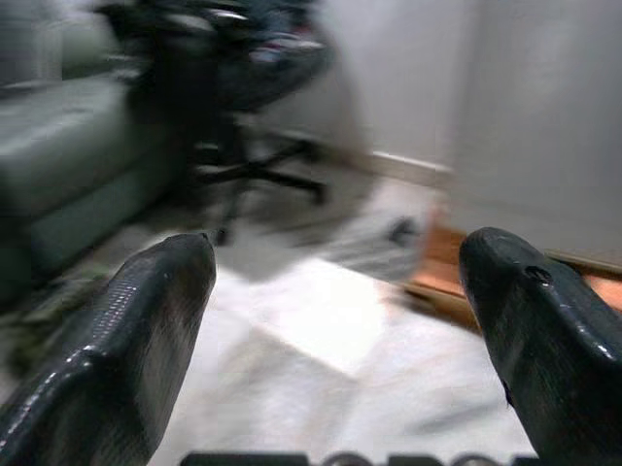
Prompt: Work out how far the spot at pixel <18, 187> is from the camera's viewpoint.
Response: 35.8 in.

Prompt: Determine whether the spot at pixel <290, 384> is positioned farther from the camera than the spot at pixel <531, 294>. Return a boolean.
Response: True

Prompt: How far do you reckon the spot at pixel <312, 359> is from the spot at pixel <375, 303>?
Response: 8.7 in.

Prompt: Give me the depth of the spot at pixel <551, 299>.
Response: 2.6 in.

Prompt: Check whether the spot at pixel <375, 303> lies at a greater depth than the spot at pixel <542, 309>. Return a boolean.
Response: True

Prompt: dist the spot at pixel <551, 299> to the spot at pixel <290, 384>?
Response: 33.8 in.

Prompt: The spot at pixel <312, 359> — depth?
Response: 35.3 in.

